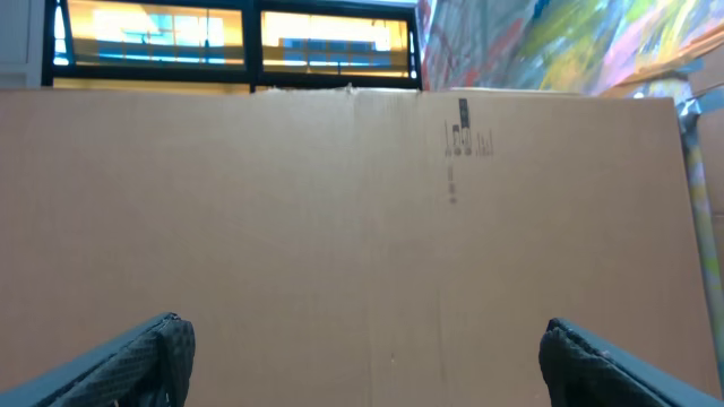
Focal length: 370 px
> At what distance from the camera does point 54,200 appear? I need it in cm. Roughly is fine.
The depth is 62 cm.
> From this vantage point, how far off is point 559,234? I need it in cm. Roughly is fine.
It's about 79 cm away.
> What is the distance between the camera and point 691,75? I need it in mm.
920 mm from the camera.
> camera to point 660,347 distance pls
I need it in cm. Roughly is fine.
It's 80 cm away.
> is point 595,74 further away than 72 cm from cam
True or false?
True.
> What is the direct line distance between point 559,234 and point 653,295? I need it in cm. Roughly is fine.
Somewhere around 27 cm.
